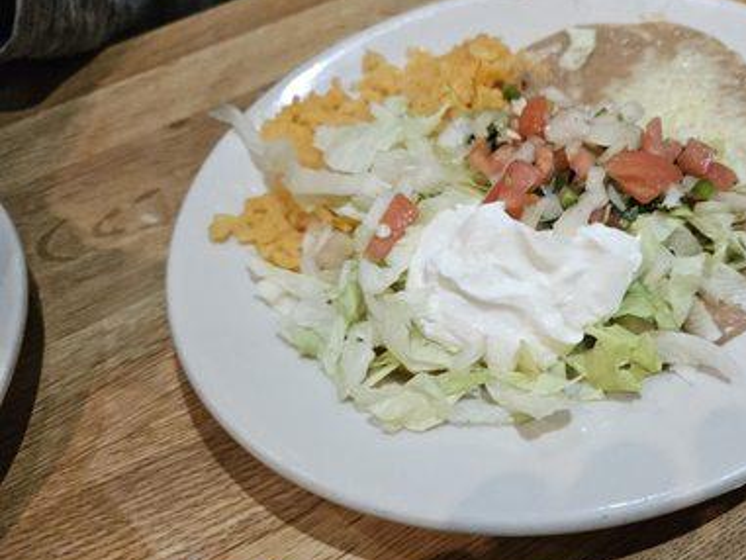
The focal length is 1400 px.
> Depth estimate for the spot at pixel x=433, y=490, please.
41.4 centimetres
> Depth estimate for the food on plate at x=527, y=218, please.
49.0 centimetres
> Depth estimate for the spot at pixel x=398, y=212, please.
49.2 centimetres
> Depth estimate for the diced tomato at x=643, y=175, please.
49.0 centimetres
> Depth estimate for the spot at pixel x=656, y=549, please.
42.6 centimetres
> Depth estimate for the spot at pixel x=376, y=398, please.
44.3 centimetres
